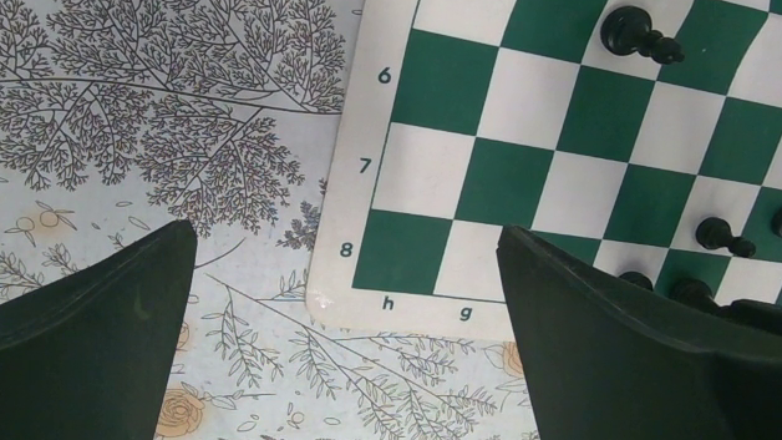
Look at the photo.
teleop check: sideways distance from claw to the small black pawn seen at (630,36), in cm? Just the number. Positive means right.
Answer:
10.9
Check whether the chessboard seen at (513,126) lies right of the TCP.
Answer:
yes
How far in front of the end effector tip, along its axis, is the small black pawn seen at (630,36), in cm? Just the number.
Answer:
9.0
What's the forward offset of the chessboard from the fingertips along the tool axis, in cm? Just the number.
Answer:
7.5
